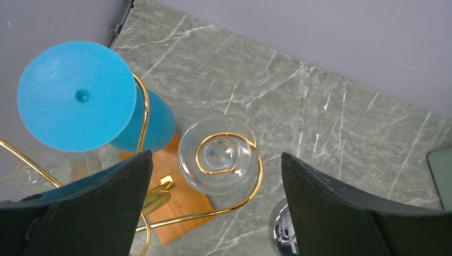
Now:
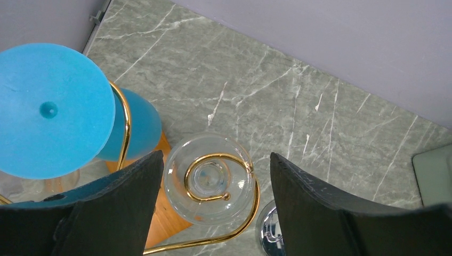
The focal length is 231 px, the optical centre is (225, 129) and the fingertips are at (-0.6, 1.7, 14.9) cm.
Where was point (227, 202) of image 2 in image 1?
[234, 175]
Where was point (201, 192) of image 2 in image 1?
[210, 167]
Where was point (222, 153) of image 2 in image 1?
[228, 131]
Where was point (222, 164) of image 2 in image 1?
[228, 143]
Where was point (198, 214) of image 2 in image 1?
[208, 186]
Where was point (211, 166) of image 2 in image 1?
[219, 144]
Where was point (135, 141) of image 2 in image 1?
[151, 133]
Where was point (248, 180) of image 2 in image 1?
[252, 156]
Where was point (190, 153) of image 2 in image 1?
[200, 133]
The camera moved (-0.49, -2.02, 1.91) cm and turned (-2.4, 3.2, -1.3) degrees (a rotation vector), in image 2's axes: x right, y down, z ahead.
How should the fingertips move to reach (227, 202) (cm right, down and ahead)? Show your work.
Match in image 1: (234, 175)
Lens distortion: small
With the camera's turn undone = (234, 175) rotated by (2.4, -3.2, 1.3) degrees = (220, 165)
Shift in y = 165 - 202 = -37 px
Pixels from centre = 165 - 129 = 36 px
Depth = (focal length * move down - pixels from centre * move ahead) / shift = (231 * (-2.02) - 36 * 1.91) / (-37) = (-466.62 - 68.76) / (-37) = -535.38 / (-37) = 14.5 cm
Right of the camera = (x - centre x) * depth / focal length = (227 - 225) * 14.5 / 231 = 0.1 cm
Down from the camera = (y - centre y) * depth / focal length = (202 - 129) * 14.5 / 231 = 4.6 cm
From the fingertips = (right, down, depth) - fingertips = (0.1, 4.6, 14.5) - (-0.6, 1.7, 14.9) = (0.7, 2.9, -0.4) cm
Between the fingers? maybe
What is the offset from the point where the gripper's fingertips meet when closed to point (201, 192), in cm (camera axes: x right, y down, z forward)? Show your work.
Match in image 1: (210, 167)
Lens distortion: small
With the camera's turn undone = (210, 167) rotated by (2.4, -3.2, 1.3) degrees = (196, 157)
Shift in y = 157 - 192 = -35 px
Pixels from centre = 157 - 129 = 28 px
Depth = (focal length * move down - pixels from centre * move ahead) / shift = (231 * (-2.02) - 28 * 1.91) / (-35) = (-466.62 - 53.48) / (-35) = -520.1 / (-35) = 14.9 cm
Right of the camera = (x - centre x) * depth / focal length = (201 - 225) * 14.9 / 231 = -1.5 cm
Down from the camera = (y - centre y) * depth / focal length = (192 - 129) * 14.9 / 231 = 4.1 cm
From the fingertips = (right, down, depth) - fingertips = (-1.5, 4.1, 14.9) - (-0.6, 1.7, 14.9) = (-0.9, 2.4, 0.0) cm
Between the fingers? maybe
